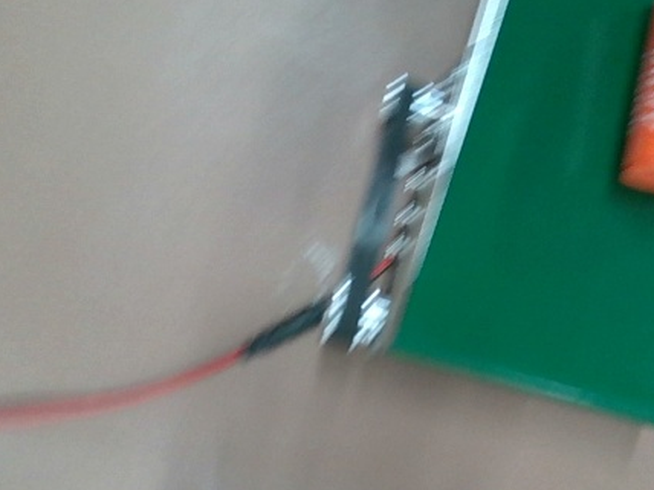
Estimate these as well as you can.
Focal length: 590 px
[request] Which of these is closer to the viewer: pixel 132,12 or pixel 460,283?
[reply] pixel 460,283
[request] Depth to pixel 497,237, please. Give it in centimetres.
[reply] 24.7
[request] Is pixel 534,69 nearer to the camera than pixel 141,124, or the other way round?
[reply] pixel 534,69
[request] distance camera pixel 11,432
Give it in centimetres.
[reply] 29.6
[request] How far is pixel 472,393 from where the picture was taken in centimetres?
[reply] 31.7
